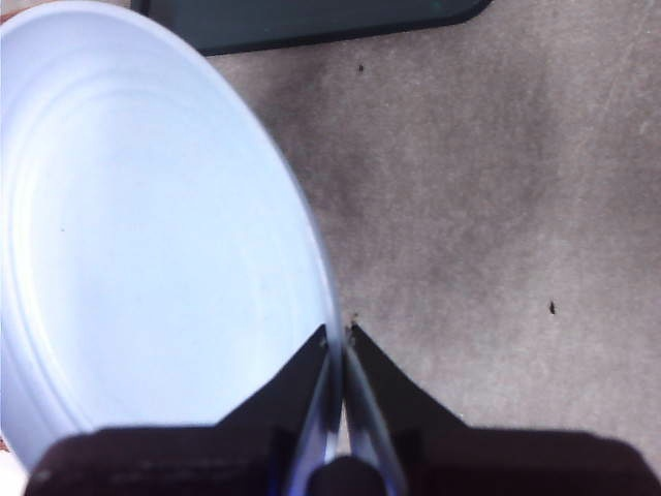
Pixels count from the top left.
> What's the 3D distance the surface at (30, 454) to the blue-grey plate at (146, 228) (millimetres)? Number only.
114
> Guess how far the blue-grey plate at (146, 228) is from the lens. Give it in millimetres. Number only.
179
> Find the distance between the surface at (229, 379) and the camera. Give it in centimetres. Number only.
17.3
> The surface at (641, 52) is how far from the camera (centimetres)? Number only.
20.6
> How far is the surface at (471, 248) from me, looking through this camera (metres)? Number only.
0.236
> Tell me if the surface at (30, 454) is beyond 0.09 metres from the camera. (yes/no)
Yes.
